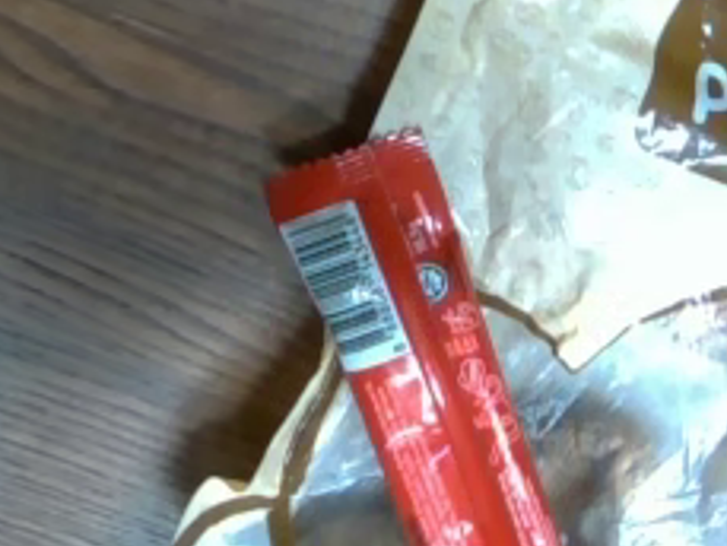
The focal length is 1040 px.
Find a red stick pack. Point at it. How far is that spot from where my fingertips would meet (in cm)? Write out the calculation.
Where the fingertips would meet: at (213, 520), depth ≈ 9.5 cm
Red stick pack: at (363, 214), depth ≈ 20.2 cm
Forward = object depth − fingertip depth = 20.2 − 9.5 = 10.7 cm
Right of the fingertips ≈ 2.8 cm
Down from the fingertips ≈ -2.2 cm
Total distance = √(forward² + right² + down²) = √(10.7² + 2.8² + (-2.2)²) = 11.3 cm
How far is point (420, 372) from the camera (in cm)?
20.2
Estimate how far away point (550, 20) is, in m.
0.194
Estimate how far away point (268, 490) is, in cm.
21.8
